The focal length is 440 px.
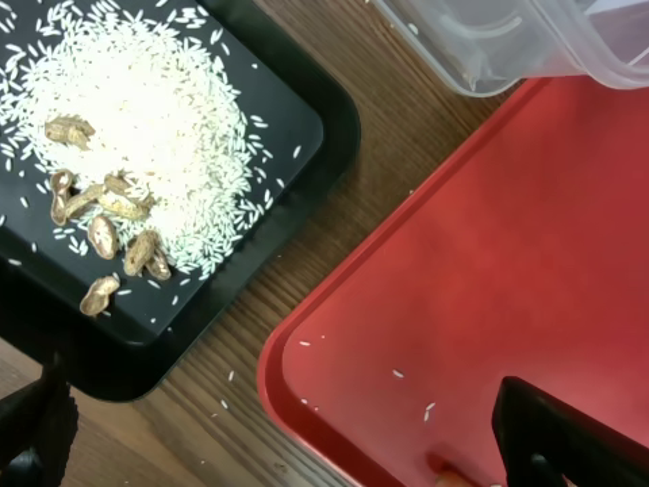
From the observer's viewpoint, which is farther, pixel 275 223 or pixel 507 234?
pixel 507 234

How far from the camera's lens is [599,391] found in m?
0.291

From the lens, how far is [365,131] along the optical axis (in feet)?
0.755

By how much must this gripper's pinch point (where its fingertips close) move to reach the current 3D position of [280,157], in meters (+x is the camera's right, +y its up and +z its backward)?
(-0.013, 0.078, -0.129)

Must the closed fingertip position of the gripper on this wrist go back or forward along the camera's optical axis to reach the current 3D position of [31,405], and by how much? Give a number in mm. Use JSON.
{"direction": "back", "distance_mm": 19}

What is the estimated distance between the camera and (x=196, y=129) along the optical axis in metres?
0.211

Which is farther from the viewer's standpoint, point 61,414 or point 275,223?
point 275,223

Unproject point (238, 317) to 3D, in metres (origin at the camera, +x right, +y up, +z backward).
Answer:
(-0.049, -0.042, -0.247)

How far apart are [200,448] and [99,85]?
21.7 centimetres

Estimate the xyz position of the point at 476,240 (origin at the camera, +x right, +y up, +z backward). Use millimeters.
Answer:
(84, 2, -252)

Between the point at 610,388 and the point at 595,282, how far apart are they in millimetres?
76

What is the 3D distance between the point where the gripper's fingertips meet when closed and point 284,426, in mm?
175

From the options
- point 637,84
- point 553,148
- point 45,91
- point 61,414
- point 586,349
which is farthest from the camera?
point 586,349

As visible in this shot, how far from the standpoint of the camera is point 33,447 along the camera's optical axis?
7.6 centimetres

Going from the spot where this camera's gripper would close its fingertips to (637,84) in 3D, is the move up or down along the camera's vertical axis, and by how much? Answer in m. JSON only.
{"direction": "up", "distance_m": 0.079}

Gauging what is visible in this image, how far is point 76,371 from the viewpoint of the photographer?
0.211m

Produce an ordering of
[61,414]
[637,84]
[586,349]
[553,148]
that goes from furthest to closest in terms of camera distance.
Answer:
[586,349], [553,148], [637,84], [61,414]

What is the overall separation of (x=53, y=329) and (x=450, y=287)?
21.9cm

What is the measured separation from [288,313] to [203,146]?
0.337 feet

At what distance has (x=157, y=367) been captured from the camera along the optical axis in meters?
0.221

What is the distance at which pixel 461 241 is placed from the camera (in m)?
0.251

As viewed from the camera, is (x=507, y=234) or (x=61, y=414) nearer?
(x=61, y=414)

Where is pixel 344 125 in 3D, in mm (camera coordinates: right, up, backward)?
(8, 53, -199)

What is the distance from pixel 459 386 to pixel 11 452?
0.252 meters

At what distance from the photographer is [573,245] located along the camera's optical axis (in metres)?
0.261

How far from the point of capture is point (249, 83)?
0.695 ft

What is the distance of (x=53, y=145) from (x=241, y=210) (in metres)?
0.098
